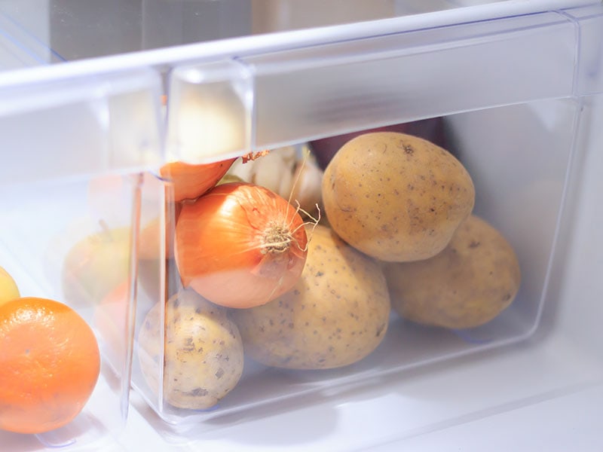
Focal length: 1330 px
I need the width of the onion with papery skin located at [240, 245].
About 7.3 cm, judging by the image.
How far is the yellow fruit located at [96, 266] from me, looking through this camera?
The yellow fruit located at [96, 266] sits about 74.9 cm away.
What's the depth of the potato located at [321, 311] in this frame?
The camera is 78.6 cm from the potato located at [321, 311].
